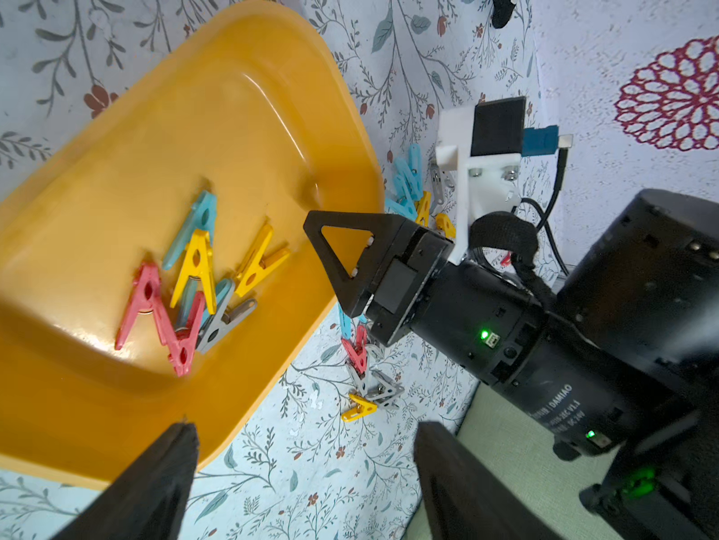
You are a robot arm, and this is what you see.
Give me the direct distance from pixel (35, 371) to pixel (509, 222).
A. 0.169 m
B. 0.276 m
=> B
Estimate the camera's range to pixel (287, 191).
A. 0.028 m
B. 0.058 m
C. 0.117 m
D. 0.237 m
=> D
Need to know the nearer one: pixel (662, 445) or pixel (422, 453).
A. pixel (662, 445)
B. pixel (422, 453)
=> B
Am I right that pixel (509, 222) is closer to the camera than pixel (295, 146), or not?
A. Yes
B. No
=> A
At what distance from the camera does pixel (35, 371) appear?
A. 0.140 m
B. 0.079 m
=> A
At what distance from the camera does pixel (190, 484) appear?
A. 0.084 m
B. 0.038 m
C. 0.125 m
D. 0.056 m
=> A
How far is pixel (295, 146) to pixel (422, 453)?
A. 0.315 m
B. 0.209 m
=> B
